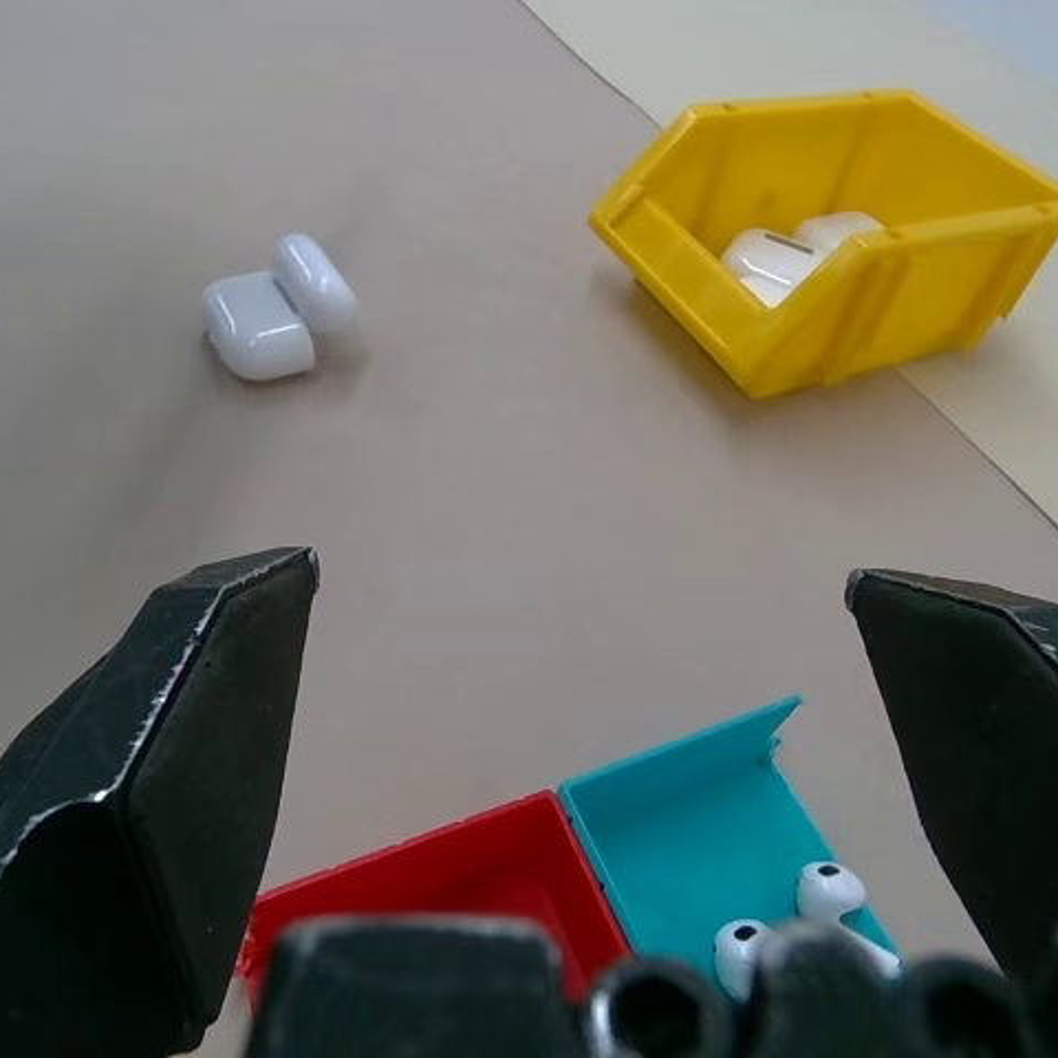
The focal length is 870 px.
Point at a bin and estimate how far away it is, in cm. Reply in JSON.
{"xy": [847, 300], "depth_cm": 31.0}
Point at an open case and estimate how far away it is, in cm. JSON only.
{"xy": [283, 309], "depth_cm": 31.2}
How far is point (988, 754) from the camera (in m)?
0.075
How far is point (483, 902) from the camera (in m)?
0.188
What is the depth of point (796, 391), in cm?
35.3
